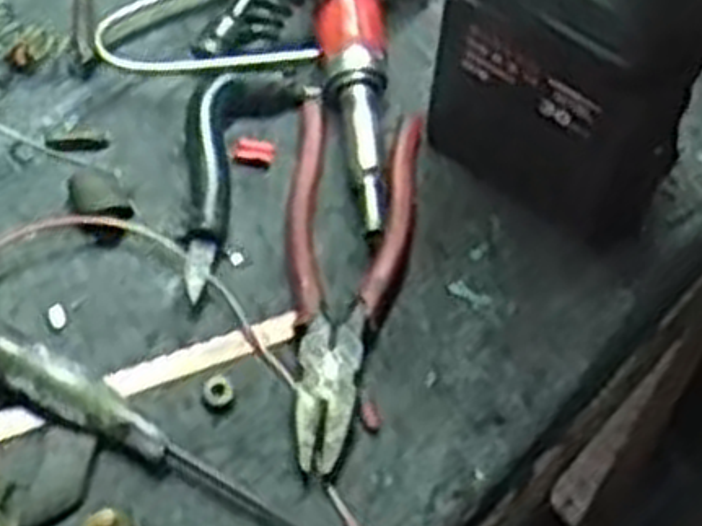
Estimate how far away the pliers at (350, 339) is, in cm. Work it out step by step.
Opposite edges: (416, 117), (303, 476)
Real size across the line of sight ≈ 18.6 cm
Apparent size = √((416 - 303)² + (476 - 117)²) = 376 px
Focal length ≈ 1300 px
Distance from the camera = focal length · real size / apparent size = 1300 · 18.6 / 376 = 64.3 cm
